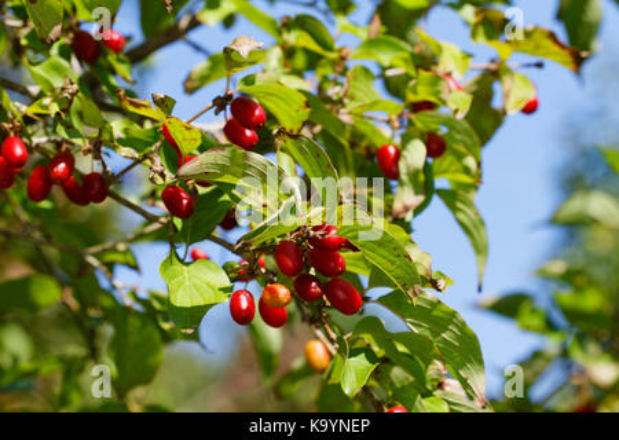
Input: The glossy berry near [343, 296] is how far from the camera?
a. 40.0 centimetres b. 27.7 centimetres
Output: a
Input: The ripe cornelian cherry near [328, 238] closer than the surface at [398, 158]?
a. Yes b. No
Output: a
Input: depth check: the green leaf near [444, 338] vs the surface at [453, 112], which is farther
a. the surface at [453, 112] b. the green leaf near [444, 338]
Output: a
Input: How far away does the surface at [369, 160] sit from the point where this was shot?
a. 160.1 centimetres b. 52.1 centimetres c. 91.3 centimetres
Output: b
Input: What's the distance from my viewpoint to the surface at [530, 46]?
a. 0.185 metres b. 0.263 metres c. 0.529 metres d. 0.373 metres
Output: c
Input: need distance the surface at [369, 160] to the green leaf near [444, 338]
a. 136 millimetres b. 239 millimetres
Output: a
